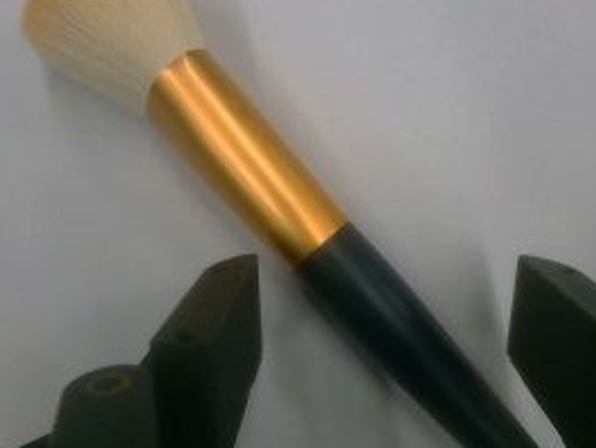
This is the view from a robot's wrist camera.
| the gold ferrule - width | 16 mm |
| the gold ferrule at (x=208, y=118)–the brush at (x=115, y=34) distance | 23 mm |
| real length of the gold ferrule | 45 mm |
